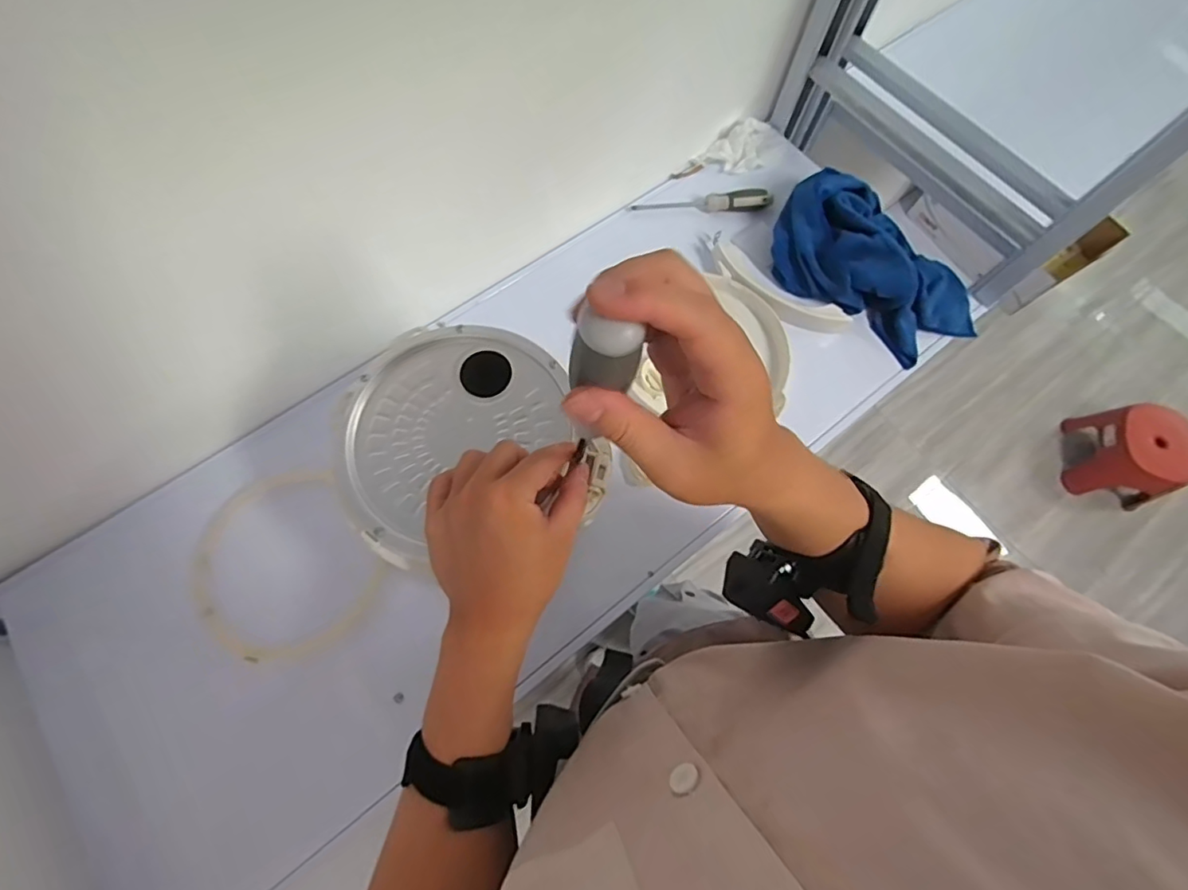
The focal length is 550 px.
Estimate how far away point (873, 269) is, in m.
0.650
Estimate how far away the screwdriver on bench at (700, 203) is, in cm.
74.6
